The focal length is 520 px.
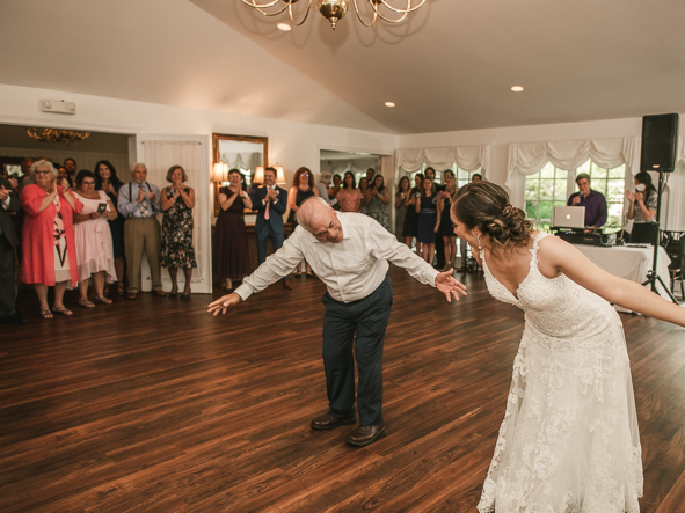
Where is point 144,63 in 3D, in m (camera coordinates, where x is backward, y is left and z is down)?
(-6.59, 2.42, -2.38)

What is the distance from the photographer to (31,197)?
518cm

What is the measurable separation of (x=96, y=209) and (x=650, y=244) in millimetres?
6289

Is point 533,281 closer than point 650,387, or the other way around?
point 533,281

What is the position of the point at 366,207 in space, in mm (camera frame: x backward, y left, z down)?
(-9340, -454, -875)

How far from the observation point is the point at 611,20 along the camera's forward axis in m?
4.83

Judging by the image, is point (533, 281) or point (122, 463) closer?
point (533, 281)

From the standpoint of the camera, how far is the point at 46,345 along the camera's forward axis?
4.38 metres

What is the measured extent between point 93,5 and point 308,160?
412 cm

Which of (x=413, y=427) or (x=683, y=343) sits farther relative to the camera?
(x=683, y=343)

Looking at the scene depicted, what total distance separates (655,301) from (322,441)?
1.75 m

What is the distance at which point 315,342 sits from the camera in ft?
14.5

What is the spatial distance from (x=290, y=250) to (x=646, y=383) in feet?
8.61

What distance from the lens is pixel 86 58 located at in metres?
6.22

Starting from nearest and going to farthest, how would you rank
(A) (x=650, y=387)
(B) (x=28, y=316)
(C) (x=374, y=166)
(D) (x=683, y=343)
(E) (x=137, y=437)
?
(E) (x=137, y=437) → (A) (x=650, y=387) → (D) (x=683, y=343) → (B) (x=28, y=316) → (C) (x=374, y=166)

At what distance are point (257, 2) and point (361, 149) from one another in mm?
4093

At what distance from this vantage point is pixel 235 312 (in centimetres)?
568

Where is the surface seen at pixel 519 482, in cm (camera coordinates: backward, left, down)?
(-183, -65, 82)

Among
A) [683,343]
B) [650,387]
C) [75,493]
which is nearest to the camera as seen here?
[75,493]

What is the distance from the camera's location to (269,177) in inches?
266

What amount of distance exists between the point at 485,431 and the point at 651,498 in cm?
83

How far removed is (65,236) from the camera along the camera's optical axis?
547cm

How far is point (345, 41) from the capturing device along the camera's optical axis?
21.6 feet
